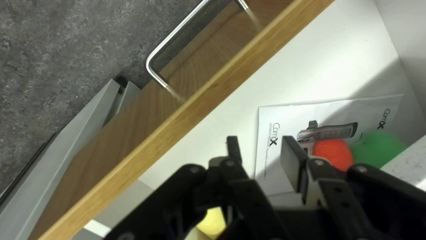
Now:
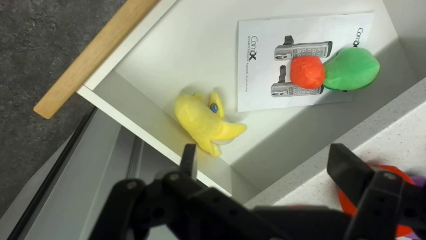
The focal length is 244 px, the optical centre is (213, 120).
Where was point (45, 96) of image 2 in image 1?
out of view
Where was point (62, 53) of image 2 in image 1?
[17, 74]
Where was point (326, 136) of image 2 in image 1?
hidden
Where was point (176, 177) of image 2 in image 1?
on the gripper
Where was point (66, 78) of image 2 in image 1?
out of view
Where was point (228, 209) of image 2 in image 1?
on the gripper
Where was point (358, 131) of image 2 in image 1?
hidden
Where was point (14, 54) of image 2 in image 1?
out of view
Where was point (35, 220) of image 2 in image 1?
out of view
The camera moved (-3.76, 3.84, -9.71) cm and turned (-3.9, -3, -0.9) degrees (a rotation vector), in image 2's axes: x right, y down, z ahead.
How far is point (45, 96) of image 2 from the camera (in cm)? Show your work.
Match in image 1: out of view, so can't triangulate
Estimated depth ≈ 25.3 cm
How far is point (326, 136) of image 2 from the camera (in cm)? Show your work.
Match in image 1: hidden, so can't triangulate
Estimated depth ≈ 47.0 cm
